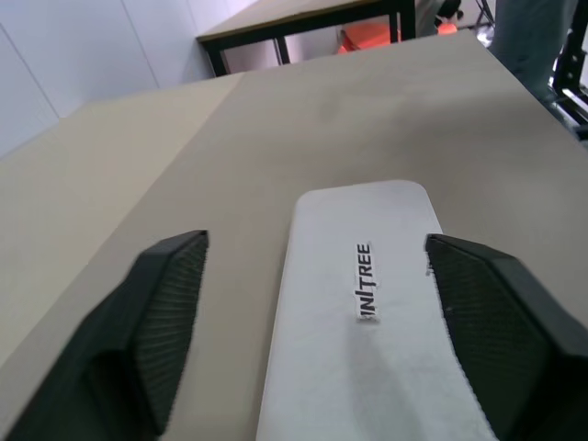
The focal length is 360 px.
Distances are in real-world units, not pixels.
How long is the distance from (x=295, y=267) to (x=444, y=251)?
12.0cm

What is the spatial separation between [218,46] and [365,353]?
1.197m

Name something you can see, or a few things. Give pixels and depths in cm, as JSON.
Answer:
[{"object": "case", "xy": [368, 311], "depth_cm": 17.1}]

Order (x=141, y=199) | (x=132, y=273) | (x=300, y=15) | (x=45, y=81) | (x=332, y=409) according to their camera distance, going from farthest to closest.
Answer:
(x=300, y=15) > (x=45, y=81) > (x=141, y=199) > (x=332, y=409) > (x=132, y=273)

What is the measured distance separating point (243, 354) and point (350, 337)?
59 millimetres

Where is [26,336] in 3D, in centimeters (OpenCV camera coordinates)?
(-18.4, 7.9, 24.7)

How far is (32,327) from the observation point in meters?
0.254

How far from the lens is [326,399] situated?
0.140 m

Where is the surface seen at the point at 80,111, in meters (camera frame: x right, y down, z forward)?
(-0.473, -0.249, 0.797)

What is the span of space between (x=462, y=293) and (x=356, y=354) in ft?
0.269

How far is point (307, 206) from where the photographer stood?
25.5 cm

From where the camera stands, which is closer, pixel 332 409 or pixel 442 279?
pixel 442 279

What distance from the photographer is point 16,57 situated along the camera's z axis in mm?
691

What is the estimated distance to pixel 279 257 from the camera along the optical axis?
0.240m

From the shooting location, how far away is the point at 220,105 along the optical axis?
1.924ft

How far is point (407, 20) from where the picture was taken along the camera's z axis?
0.969 metres

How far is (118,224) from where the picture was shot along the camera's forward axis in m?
0.345

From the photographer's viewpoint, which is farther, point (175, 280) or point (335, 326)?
point (335, 326)
